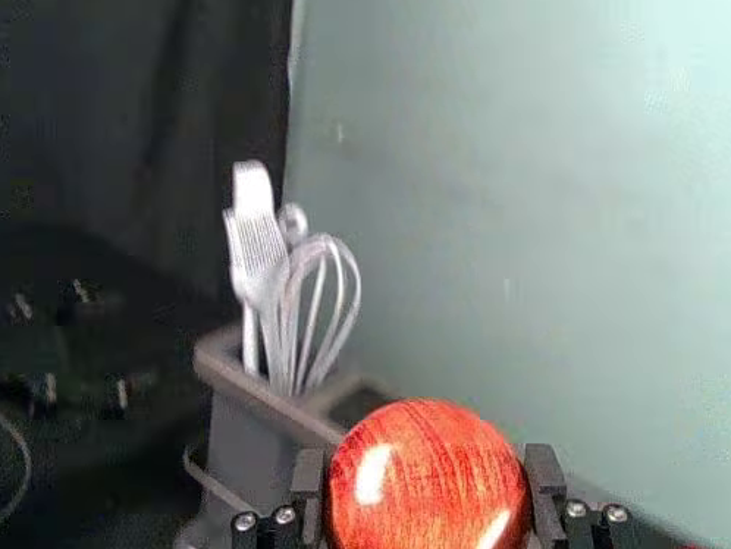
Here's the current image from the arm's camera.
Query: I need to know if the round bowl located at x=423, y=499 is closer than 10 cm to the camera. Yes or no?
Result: No.
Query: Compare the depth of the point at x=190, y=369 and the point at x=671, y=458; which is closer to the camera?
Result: The point at x=190, y=369.
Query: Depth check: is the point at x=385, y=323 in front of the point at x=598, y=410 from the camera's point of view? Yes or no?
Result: No.
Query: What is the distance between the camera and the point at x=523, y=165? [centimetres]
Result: ~77.7 cm.
